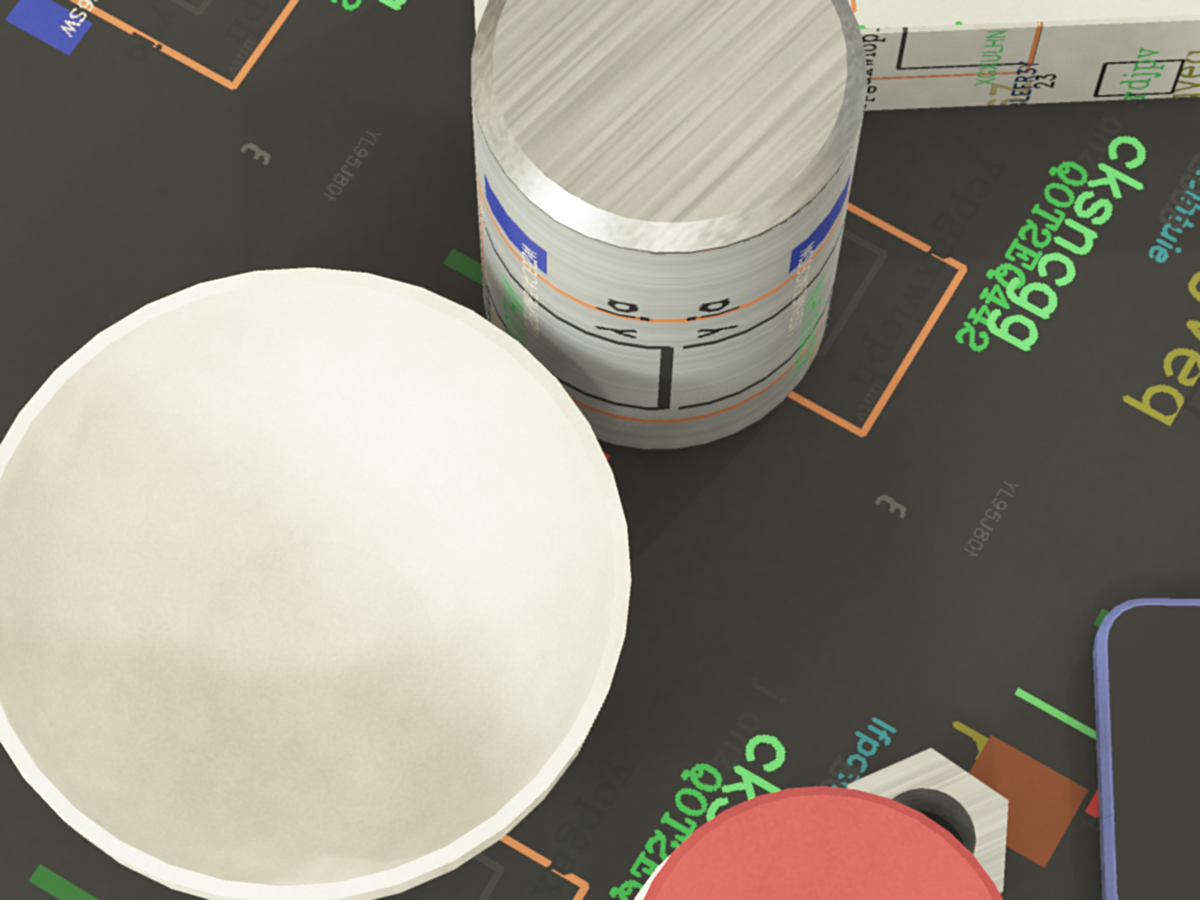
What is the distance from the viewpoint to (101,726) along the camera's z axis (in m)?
0.70

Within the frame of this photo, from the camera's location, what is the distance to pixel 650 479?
2.421ft

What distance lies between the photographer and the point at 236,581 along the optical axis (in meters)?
0.72

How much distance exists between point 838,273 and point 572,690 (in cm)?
12.2

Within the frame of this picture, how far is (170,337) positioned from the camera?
2.295 ft

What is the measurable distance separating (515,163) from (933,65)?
0.14m

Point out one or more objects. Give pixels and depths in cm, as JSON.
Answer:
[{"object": "bowl", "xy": [303, 587], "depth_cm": 72.5}]

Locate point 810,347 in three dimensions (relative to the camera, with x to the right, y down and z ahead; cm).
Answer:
(4.4, -2.1, 72.9)

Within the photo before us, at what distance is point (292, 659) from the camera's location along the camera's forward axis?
0.72m

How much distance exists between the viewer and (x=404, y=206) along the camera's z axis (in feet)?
2.49

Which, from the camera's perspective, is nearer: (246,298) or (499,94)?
(499,94)

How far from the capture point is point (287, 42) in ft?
2.54

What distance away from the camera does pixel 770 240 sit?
64.8cm

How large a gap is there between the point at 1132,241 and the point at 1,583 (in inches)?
9.99

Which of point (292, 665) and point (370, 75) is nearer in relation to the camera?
point (292, 665)

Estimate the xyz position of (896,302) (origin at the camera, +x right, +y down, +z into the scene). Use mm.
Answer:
(64, -32, 753)

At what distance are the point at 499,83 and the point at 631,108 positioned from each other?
0.082ft

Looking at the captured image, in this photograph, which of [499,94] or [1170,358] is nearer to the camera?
[499,94]
